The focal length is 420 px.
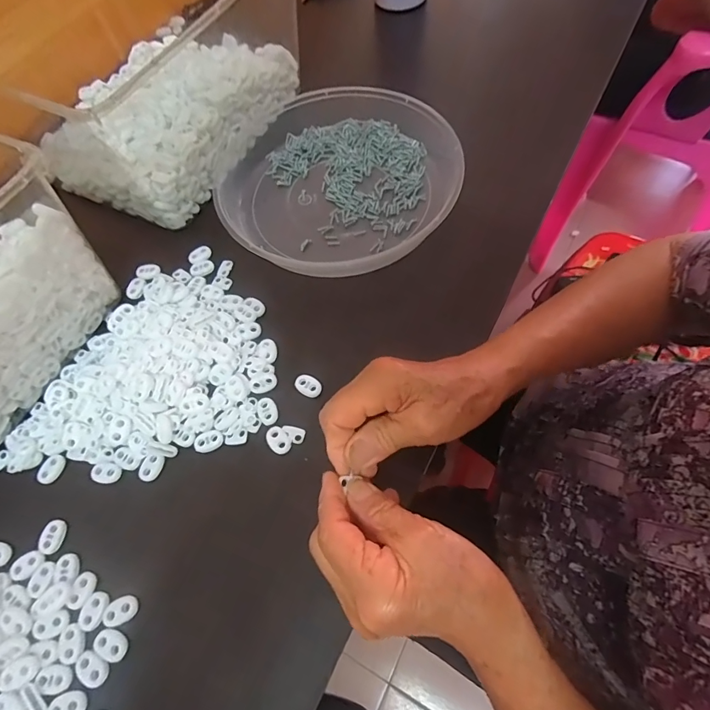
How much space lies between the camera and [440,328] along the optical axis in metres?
0.38

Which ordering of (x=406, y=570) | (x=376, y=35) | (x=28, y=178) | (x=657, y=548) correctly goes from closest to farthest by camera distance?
(x=406, y=570)
(x=657, y=548)
(x=28, y=178)
(x=376, y=35)

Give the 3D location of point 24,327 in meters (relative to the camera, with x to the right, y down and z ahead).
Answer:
(-0.251, -0.021, 0.321)

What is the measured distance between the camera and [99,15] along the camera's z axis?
0.56 metres

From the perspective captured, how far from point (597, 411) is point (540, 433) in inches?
2.79

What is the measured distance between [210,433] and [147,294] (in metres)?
0.15

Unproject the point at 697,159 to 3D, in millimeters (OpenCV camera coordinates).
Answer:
(759, -432, 935)

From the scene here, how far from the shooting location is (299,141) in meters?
0.47

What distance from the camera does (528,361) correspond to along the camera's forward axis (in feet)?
0.88

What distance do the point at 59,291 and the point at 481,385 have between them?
0.33 meters

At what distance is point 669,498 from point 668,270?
0.16 m

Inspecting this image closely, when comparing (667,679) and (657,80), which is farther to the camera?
(657,80)

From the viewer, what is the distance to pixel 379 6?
1.952 ft

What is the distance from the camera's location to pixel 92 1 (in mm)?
541

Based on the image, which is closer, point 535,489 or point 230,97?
point 535,489

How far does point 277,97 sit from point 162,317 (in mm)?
303

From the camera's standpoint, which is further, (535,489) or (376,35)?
(376,35)

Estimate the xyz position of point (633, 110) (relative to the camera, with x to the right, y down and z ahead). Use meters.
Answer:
(0.552, -0.485, 0.837)

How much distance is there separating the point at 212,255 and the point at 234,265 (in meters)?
0.03

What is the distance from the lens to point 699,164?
0.95m

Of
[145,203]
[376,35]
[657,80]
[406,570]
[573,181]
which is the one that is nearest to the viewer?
[406,570]

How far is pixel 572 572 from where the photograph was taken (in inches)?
11.76

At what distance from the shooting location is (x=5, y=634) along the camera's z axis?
27.1 centimetres
